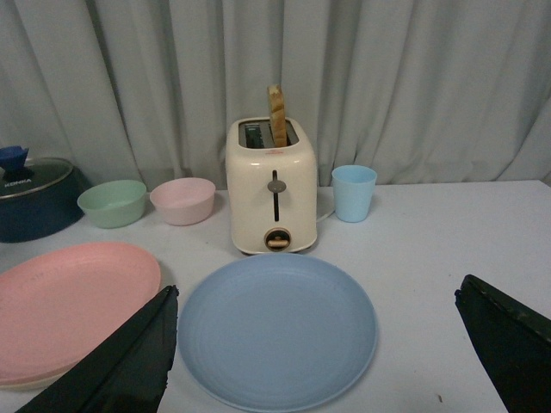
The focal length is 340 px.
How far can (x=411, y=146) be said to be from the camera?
682mm

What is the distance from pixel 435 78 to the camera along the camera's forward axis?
608mm

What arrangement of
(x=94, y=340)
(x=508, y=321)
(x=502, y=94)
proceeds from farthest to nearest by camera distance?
(x=502, y=94) > (x=94, y=340) > (x=508, y=321)

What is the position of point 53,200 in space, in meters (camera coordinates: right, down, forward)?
(-0.382, -0.018, 0.585)

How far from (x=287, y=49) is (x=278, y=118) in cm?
14.5

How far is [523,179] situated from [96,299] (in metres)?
0.853

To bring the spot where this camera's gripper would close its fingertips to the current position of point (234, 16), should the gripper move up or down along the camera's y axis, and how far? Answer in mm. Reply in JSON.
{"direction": "up", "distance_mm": 322}

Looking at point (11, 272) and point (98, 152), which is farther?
point (98, 152)

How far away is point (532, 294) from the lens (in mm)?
458

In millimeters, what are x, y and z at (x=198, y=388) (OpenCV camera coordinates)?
(-79, 181, 346)

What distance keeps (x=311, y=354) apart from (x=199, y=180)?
0.424m

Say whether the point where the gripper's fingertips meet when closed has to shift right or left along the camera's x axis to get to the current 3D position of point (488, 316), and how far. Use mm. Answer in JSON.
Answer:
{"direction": "right", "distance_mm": 44}

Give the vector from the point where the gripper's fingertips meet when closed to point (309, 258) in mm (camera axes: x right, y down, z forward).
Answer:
(39, 45, 382)

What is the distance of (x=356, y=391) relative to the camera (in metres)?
0.341

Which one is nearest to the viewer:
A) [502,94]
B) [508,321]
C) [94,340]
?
[508,321]

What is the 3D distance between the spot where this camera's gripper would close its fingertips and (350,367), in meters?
0.297

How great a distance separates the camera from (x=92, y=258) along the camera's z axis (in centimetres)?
52.0

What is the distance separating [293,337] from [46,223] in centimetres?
47.8

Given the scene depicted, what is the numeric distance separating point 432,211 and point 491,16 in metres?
0.334

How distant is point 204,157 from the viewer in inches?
26.34

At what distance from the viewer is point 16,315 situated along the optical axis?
1.415ft

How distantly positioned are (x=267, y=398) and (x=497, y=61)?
2.110ft

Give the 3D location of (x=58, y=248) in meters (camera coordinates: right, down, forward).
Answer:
(-0.363, 0.063, 0.567)

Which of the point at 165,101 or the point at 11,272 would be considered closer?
the point at 11,272

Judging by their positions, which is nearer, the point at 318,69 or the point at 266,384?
the point at 266,384

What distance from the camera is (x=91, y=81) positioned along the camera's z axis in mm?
580

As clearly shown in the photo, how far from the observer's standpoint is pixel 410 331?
40.5 cm
